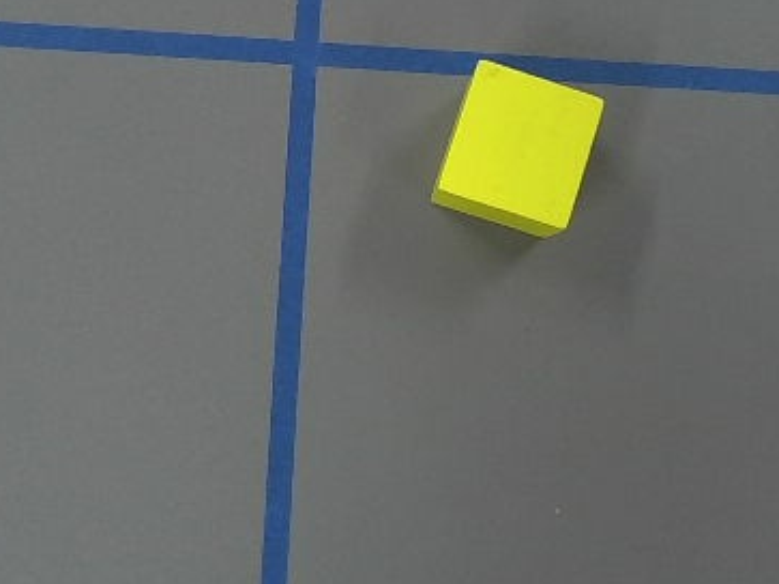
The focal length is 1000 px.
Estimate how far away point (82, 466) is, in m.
0.385
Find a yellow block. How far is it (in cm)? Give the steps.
Pixel: (522, 140)
Endpoints: (456, 130), (582, 171)
Span in pixels = sqrt((582 - 456)^2 + (171 - 130)^2) = 133 px
Real span: about 4.8 cm
Distance from the camera = focal length * real span / span in pixels = 1000 * 4.8 / 133 = 36.1 cm
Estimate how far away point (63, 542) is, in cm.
38.2
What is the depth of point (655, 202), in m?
0.413
